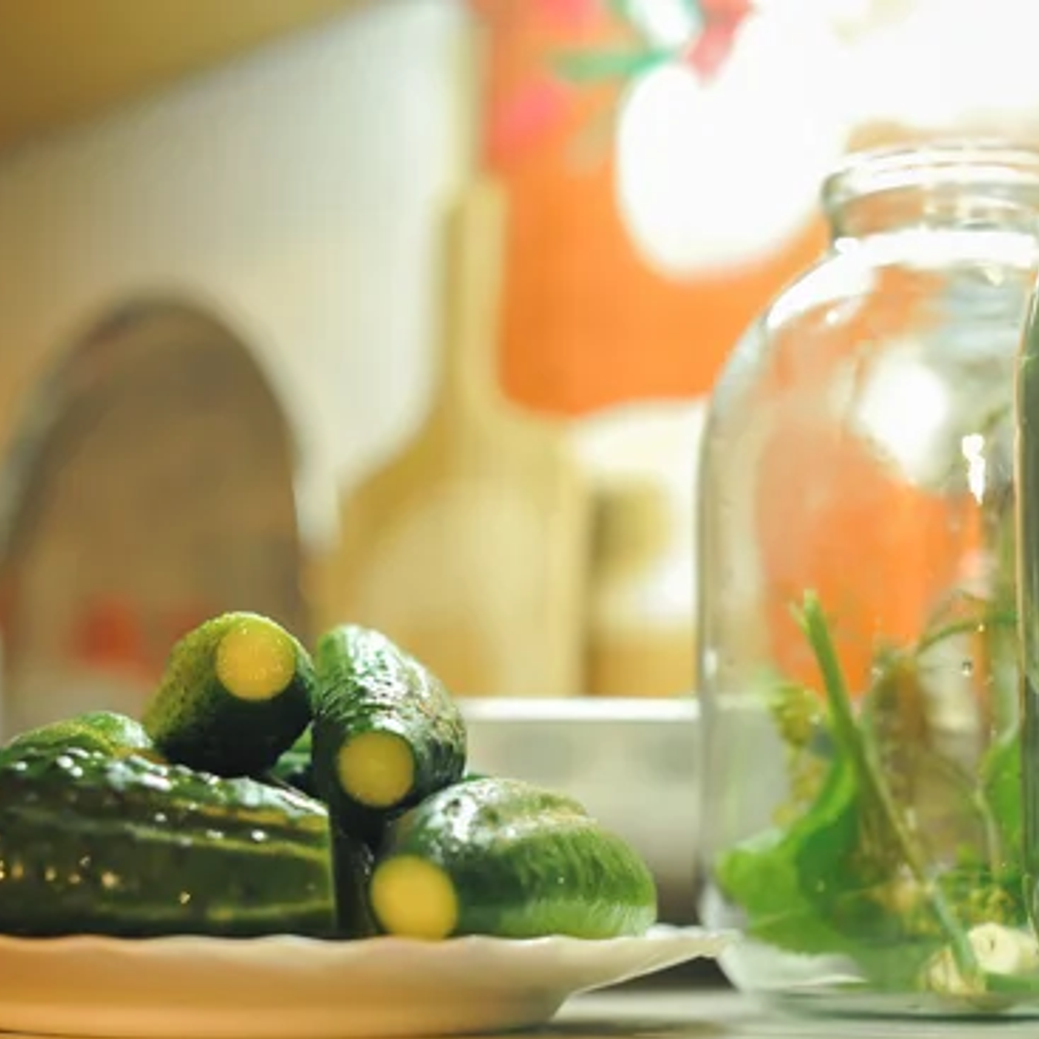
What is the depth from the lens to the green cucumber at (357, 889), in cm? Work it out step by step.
Edge pixels: (341, 828), (346, 938)
Real size across the line of sight ≈ 2.9 cm
Size in the image = sqrt((346 - 341)^2 + (938 - 828)^2) = 110 px
Focal length ≈ 2170 px
Depth = focal length * real size / size in the image = 2170 * 2.9 / 110 = 57.2 cm
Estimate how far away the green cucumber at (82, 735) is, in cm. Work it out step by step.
Edge pixels: (8, 742), (157, 753)
Real size across the line of sight ≈ 4.1 cm
Size in the image = sqrt((157 - 8)^2 + (753 - 742)^2) = 149 px
Depth = focal length * real size / size in the image = 2170 * 4.1 / 149 = 59.7 cm
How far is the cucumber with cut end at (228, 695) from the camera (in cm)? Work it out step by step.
Edge pixels: (143, 714), (312, 714)
Real size across the line of sight ≈ 4.7 cm
Size in the image = 312 - 143 = 169 px
Depth = focal length * real size / size in the image = 2170 * 4.7 / 169 = 60.3 cm
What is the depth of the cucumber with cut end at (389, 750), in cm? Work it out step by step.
Edge pixels: (375, 630), (375, 847)
Real size across the line of sight ≈ 5.9 cm
Size in the image = 847 - 630 = 217 px
Depth = focal length * real size / size in the image = 2170 * 5.9 / 217 = 59.0 cm
